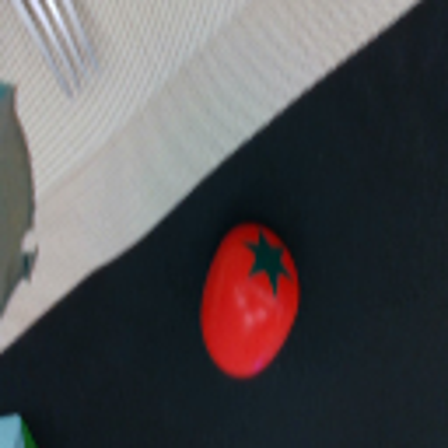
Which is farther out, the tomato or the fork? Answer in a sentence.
The tomato, it's more distant.
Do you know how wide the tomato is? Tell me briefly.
About 4.8 cm.
